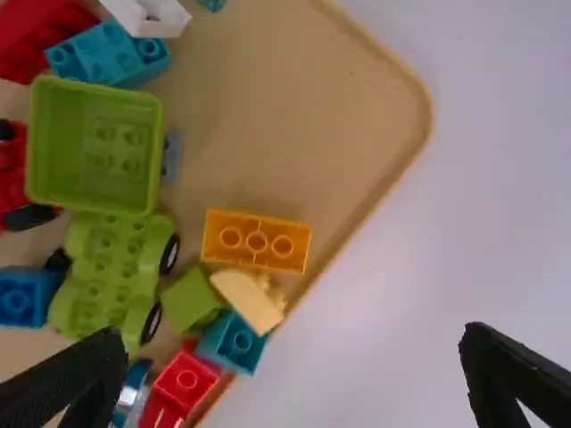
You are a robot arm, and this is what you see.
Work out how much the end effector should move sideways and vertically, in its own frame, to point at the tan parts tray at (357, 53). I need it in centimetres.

Move the gripper 4.1 cm right and 6.9 cm up.

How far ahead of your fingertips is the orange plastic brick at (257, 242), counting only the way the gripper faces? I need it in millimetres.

Looks like 119 mm.

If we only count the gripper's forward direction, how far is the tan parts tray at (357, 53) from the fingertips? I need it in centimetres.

17.6 cm forward.

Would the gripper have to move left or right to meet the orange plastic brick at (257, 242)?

left

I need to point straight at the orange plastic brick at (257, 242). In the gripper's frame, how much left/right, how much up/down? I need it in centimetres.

Shift 2.3 cm left and 3.7 cm down.

